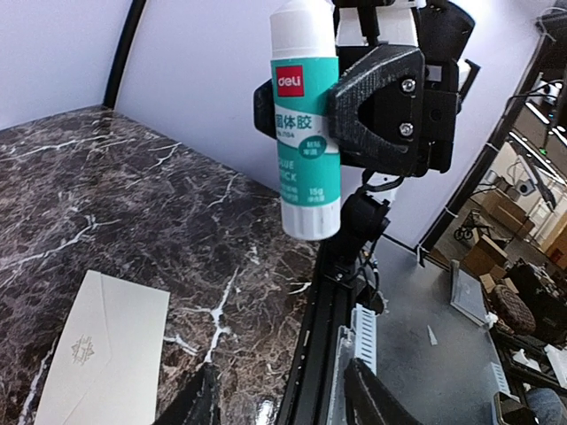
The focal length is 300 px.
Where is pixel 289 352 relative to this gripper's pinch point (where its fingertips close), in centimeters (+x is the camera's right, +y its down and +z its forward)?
(1.4, 12.2, 26.6)

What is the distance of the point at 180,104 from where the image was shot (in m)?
0.775

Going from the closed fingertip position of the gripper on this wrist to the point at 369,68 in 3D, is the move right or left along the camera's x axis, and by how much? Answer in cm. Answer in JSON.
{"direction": "right", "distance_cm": 3.2}

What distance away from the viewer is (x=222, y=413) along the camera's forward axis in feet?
0.845

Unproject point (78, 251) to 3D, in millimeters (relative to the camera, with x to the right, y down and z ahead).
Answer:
(-258, 50, 337)

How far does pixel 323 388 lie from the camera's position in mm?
330

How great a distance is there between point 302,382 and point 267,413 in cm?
6.6

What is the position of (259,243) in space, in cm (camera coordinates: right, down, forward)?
(-2.9, 5.2, 52.6)

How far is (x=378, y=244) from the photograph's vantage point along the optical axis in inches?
28.15

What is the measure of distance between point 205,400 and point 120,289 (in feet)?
0.992

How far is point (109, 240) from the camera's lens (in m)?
0.379

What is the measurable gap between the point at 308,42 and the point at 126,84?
2.990 ft

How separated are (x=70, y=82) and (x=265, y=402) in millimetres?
823

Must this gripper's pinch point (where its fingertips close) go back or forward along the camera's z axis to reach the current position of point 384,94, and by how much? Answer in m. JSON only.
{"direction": "forward", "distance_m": 0.035}

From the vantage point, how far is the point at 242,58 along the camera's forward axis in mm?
687

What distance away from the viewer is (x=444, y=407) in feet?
1.165

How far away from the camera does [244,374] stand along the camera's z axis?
30.6 centimetres

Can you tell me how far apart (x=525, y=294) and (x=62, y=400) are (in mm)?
3682

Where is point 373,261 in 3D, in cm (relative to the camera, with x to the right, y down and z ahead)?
(20.1, 9.9, 60.1)

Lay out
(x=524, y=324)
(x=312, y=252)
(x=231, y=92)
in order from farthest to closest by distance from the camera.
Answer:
(x=524, y=324), (x=231, y=92), (x=312, y=252)

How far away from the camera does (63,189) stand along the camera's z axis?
1.349 ft

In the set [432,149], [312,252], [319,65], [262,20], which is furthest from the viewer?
[262,20]

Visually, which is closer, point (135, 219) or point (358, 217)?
point (135, 219)

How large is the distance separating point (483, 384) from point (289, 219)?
23.67 inches

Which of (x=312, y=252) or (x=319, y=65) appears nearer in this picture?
(x=319, y=65)

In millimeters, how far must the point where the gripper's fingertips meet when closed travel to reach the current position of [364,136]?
87

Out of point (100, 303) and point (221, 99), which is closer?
point (100, 303)
